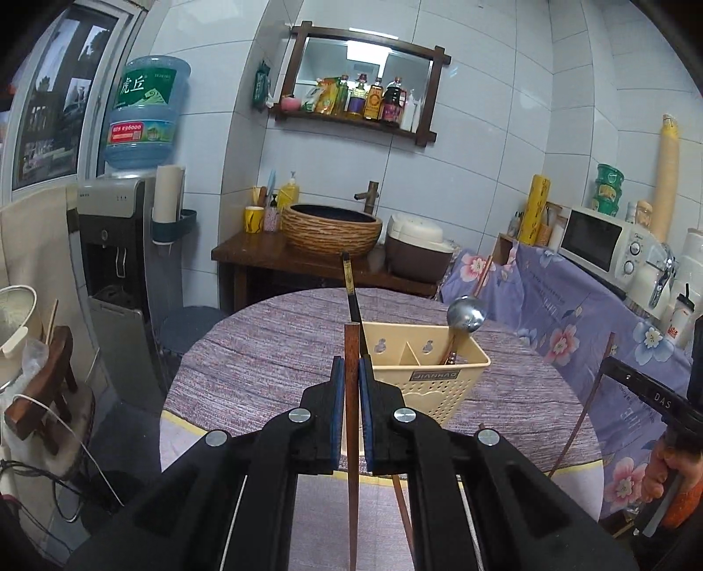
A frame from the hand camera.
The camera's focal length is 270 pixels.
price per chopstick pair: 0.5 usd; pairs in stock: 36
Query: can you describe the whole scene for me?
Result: a gripper is holding a brown stick over a round table, where a cream plastic basket with utensils in it sits. behind the table there's a tiled wall with a mirror shelf full of bottles and a woven-looking basin on a wooden counter. a water dispenser stands on the left, and a microwave sits on a flowery purple cloth on the right.
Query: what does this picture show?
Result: a gripper's view of a round cloth-covered table with a plastic basket on it, in a white-tiled room with a water dispenser and a microwave.
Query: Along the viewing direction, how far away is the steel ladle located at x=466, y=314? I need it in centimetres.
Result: 28.9 centimetres from the camera.
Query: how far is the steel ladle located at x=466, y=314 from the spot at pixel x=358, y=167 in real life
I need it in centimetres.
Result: Somewhere around 106.0 centimetres.
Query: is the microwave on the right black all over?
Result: no, its body is white
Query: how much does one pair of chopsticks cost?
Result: 0.5 usd
